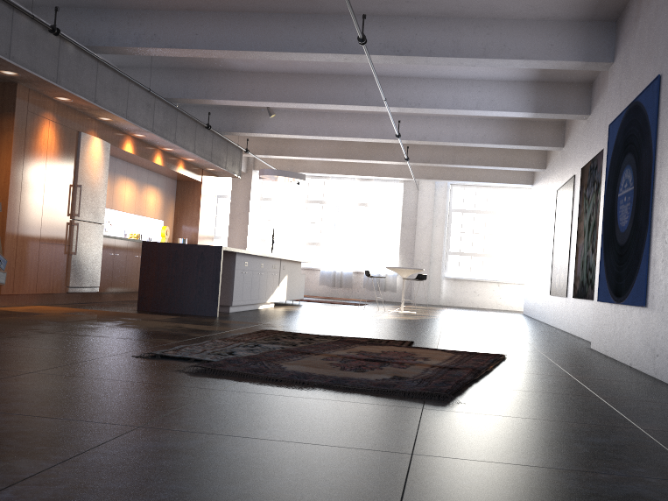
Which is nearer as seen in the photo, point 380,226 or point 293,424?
point 293,424

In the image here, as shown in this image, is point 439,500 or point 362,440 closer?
point 439,500

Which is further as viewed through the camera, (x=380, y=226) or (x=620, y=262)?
(x=380, y=226)

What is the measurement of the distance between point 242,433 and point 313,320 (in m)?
8.17

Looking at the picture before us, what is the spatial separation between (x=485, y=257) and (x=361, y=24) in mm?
14935

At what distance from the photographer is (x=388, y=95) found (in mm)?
12644

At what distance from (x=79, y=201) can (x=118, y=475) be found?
917 cm

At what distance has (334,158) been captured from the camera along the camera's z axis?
61.1 feet

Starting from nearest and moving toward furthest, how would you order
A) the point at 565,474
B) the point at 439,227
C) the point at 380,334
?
the point at 565,474, the point at 380,334, the point at 439,227

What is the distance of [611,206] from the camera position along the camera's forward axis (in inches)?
345

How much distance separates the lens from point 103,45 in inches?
407

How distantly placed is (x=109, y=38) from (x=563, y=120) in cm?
870

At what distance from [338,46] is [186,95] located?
13.7 ft

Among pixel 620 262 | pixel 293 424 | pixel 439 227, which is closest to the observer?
pixel 293 424

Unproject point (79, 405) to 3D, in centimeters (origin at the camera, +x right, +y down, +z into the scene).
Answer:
(-115, 70, 352)

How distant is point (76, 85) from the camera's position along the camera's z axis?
9876mm

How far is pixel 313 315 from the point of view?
12.5m

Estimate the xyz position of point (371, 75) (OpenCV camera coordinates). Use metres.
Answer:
(0.61, -2.85, 12.69)

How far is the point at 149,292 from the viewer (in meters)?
10.7

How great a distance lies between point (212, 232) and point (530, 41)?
31.3ft

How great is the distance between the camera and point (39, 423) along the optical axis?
3.08 metres

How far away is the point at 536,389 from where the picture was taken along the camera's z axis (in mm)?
5169

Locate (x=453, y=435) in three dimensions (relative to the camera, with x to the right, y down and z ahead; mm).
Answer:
(528, 814, 3387)
